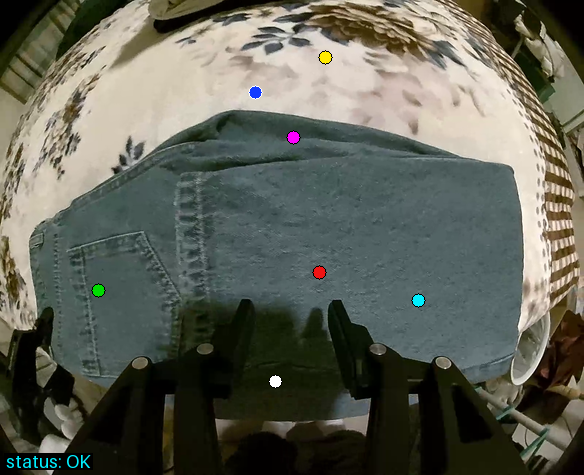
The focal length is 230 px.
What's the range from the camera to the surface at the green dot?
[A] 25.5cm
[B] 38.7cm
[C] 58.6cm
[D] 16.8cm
[D] 16.8cm
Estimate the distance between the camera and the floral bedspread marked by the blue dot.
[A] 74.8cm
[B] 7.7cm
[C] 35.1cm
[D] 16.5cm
[D] 16.5cm
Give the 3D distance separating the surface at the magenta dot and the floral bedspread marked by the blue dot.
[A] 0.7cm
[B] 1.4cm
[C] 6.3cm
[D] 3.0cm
[C] 6.3cm
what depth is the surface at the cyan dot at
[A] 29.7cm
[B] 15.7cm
[B] 15.7cm
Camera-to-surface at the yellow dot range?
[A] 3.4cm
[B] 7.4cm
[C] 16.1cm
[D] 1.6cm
[C] 16.1cm
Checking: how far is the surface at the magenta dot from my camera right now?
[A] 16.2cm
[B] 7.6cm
[A] 16.2cm
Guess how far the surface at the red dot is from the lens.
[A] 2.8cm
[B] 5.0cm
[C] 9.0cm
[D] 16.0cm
[D] 16.0cm
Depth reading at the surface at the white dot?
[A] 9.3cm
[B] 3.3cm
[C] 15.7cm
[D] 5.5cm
[C] 15.7cm
